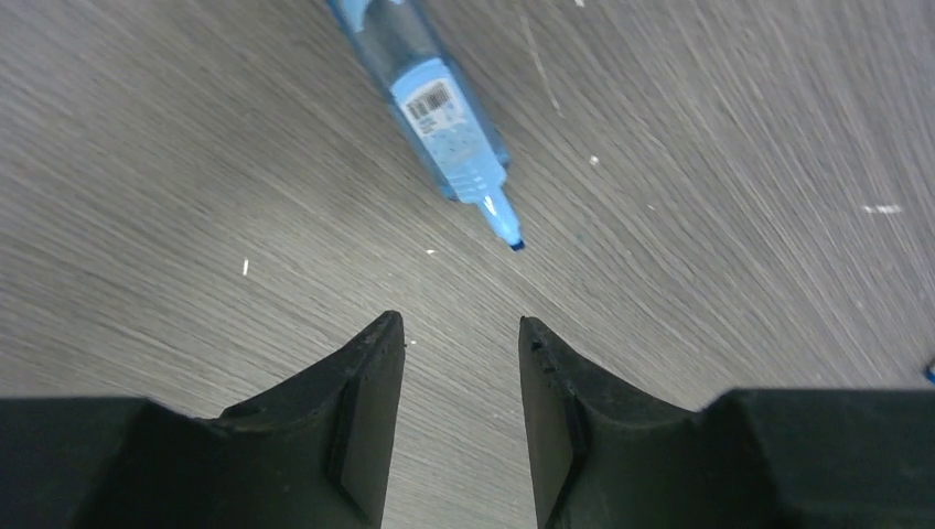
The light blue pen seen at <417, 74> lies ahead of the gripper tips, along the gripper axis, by 5.5 cm.
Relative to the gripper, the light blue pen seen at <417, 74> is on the left.
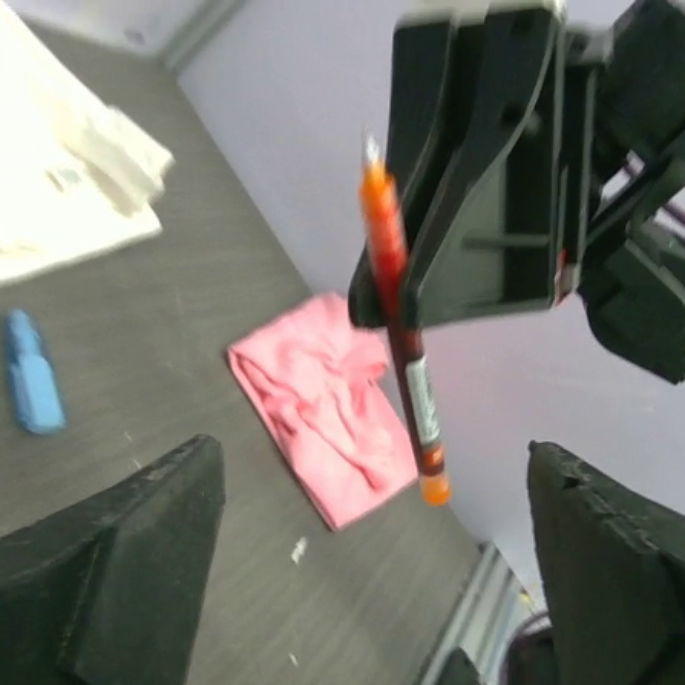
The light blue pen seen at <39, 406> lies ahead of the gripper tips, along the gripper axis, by 15.5 cm.
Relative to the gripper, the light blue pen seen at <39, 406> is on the left.
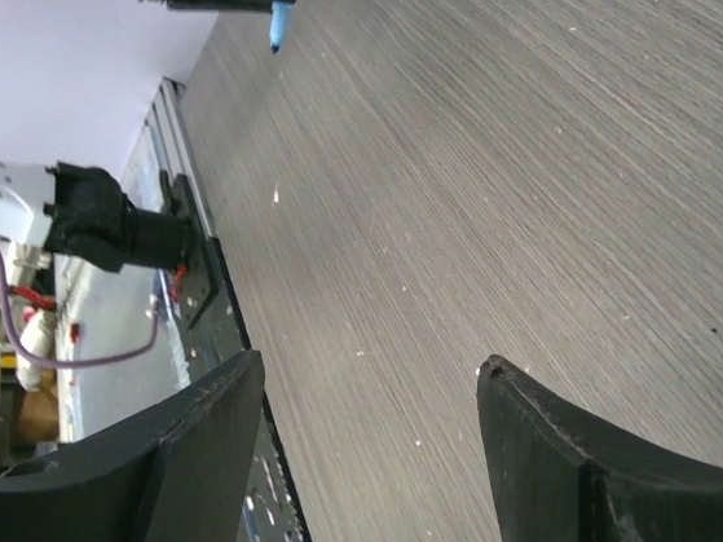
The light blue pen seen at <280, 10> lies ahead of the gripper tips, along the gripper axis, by 31.5 cm.
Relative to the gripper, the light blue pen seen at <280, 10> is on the left.
